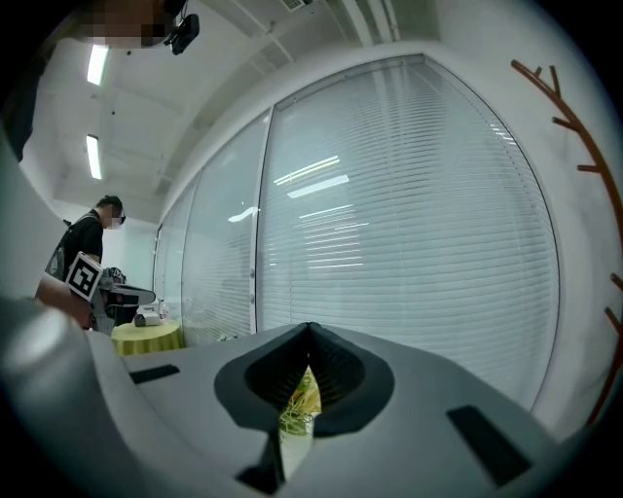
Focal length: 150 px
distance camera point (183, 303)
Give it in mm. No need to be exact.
908 mm
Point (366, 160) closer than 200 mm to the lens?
no
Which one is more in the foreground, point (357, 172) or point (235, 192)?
point (357, 172)
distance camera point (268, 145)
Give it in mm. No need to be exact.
664 mm
